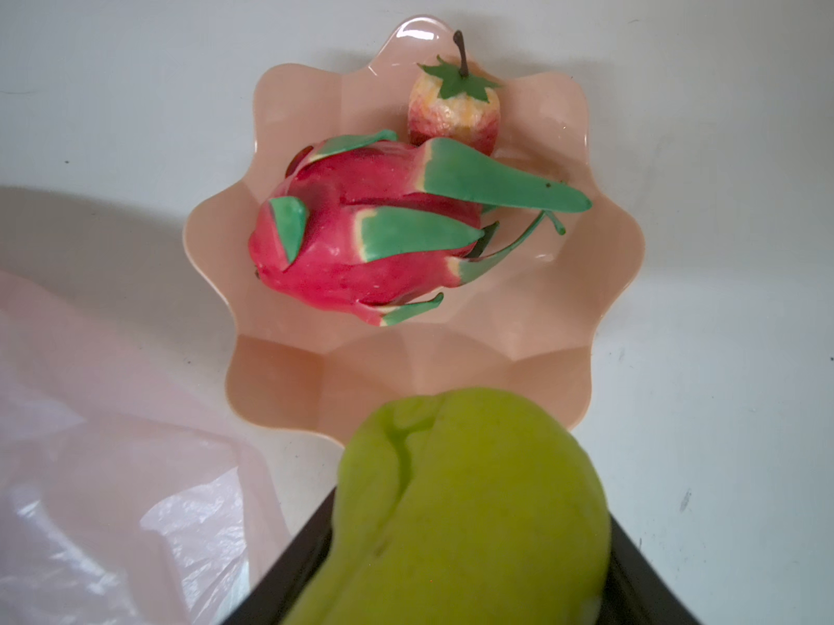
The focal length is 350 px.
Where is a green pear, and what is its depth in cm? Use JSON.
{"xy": [416, 554], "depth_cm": 5.6}
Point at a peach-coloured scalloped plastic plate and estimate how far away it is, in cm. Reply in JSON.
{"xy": [316, 367], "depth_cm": 22.1}
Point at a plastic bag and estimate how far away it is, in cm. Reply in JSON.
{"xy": [118, 519], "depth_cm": 24.2}
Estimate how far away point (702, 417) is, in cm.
25.2
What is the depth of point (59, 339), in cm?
25.7
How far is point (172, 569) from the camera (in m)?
0.238
